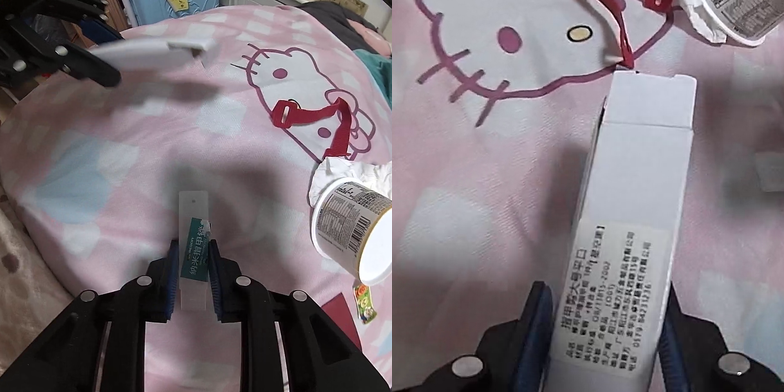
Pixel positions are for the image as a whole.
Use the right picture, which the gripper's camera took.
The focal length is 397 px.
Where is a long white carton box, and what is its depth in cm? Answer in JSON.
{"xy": [629, 254], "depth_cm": 10.6}
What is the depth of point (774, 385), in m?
0.068
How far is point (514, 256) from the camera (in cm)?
17.2
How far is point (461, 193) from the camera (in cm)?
17.6
